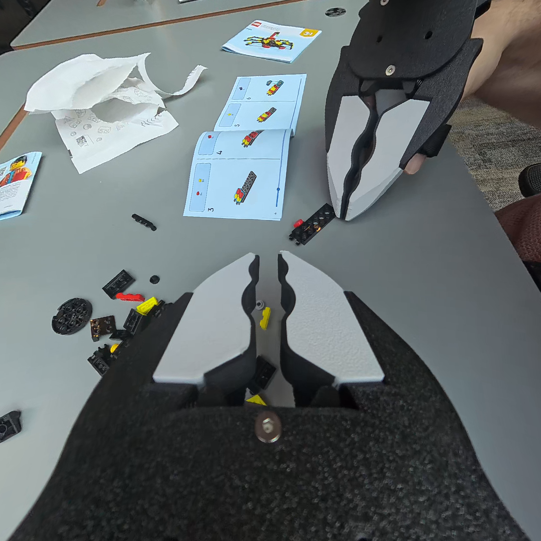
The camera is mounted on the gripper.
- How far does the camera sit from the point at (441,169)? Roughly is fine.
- 0.23 metres
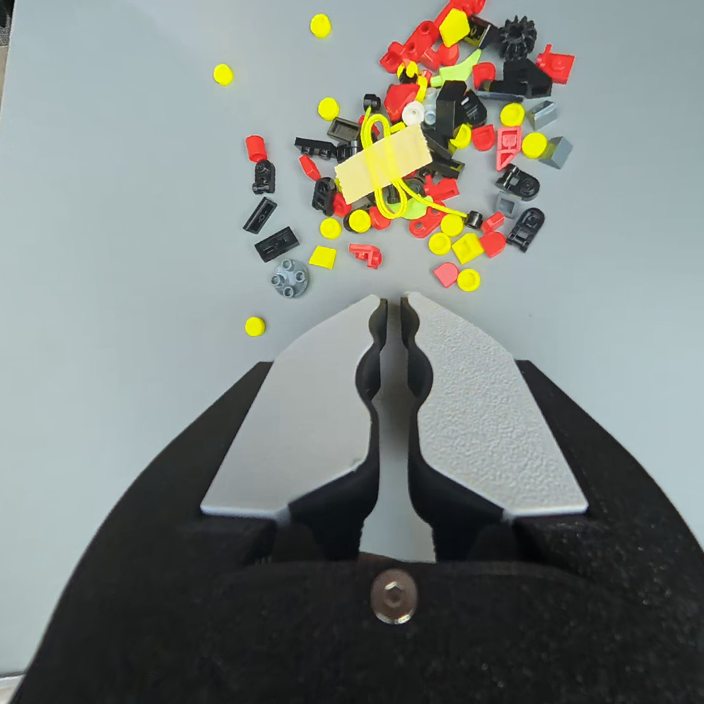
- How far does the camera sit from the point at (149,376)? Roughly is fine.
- 0.20 metres
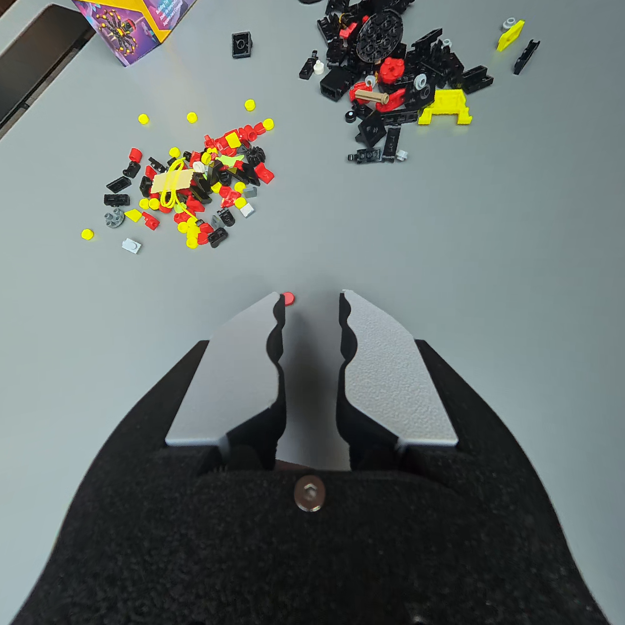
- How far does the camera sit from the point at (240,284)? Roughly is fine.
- 0.17 metres
